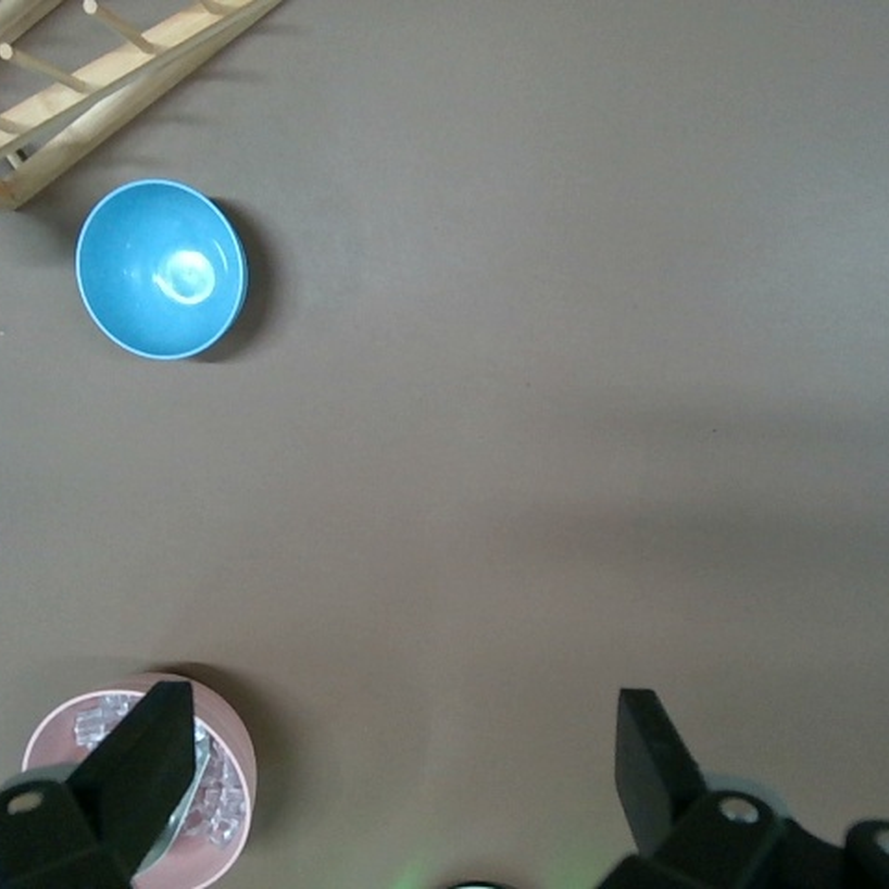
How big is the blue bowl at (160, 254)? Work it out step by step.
Real size ~ 13.3 cm
Edge pixels: (101, 329), (219, 211)
Size in pixels = sqrt((219 - 101)**2 + (329 - 211)**2) = 167 px
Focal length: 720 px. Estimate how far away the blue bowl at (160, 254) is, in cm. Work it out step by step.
Depth = focal length * real size / size in pixels = 720 * 13.3 / 167 = 57.3 cm
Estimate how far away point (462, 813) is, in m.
0.672
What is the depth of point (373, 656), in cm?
65.1
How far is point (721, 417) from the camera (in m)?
0.590
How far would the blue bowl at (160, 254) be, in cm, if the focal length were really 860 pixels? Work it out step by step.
Depth = focal length * real size / size in pixels = 860 * 13.3 / 167 = 68.5 cm
